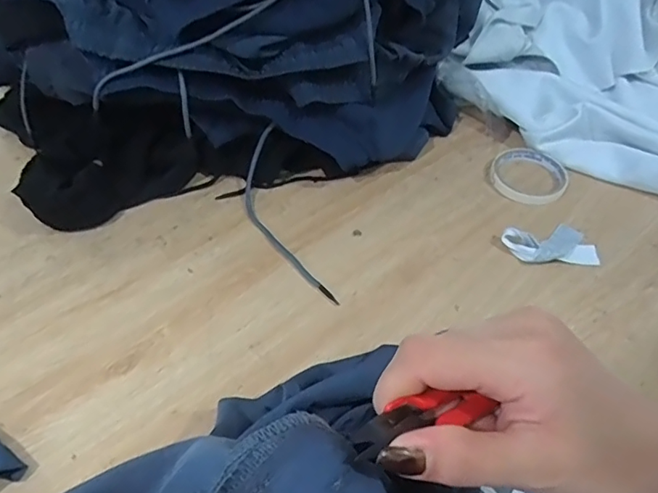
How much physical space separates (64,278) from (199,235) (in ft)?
0.450

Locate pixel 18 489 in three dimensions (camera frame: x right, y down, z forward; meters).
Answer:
(-0.230, 0.180, 0.390)

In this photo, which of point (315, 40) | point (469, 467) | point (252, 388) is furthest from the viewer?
point (315, 40)

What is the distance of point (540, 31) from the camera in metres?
0.742

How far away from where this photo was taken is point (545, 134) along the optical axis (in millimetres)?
651

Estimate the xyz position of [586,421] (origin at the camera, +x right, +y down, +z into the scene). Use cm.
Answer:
(9.0, 6.1, 18.4)

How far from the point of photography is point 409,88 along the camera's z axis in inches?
24.65

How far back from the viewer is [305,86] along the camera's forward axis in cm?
54.9

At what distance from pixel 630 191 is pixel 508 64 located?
238 millimetres

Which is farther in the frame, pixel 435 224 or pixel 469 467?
pixel 435 224

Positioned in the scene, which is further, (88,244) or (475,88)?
(475,88)

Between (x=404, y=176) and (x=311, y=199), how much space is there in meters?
0.121

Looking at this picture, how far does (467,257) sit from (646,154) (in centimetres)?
27.4

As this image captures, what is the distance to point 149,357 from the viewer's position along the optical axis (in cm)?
46.8

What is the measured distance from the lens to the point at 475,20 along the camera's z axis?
2.292 feet

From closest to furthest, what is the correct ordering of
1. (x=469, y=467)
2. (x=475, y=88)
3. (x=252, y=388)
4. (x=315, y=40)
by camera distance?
(x=469, y=467), (x=252, y=388), (x=315, y=40), (x=475, y=88)

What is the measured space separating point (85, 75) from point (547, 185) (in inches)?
20.57

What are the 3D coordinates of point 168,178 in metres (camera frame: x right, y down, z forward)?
(-0.186, -0.079, 0.611)

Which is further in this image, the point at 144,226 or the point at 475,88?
the point at 475,88

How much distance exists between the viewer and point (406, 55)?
1.888 ft

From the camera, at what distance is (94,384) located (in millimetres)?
450

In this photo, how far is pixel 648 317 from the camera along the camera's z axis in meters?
0.506

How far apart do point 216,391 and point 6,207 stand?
13.14 inches
